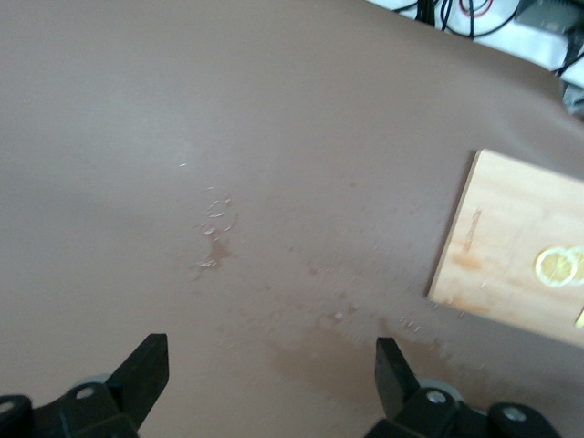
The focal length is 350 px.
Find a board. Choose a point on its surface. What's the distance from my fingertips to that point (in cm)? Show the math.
Where the fingertips would meet: pixel (272, 356), depth ≈ 16.4 cm
Board: pixel (520, 210), depth ≈ 53.3 cm
Ahead = object depth − fingertip depth = 53.3 − 16.4 = 36.9 cm
Right of the fingertips ≈ 35.3 cm
Down from the fingertips ≈ -8.1 cm
Distance = √(ahead² + right² + down²) = √(36.9² + 35.3² + (-8.1)²) = 51.7 cm
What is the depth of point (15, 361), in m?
0.54
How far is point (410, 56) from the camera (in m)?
0.53
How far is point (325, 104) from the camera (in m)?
0.53
